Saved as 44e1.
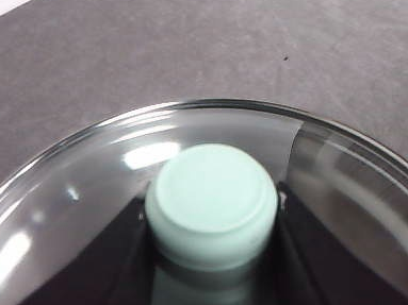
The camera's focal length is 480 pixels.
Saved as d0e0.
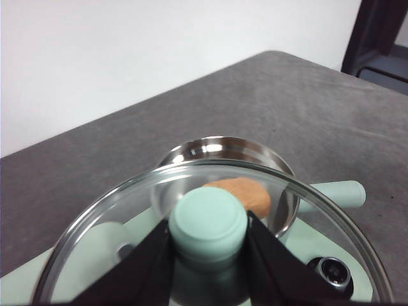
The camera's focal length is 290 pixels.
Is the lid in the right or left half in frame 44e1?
right
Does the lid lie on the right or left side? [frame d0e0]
left
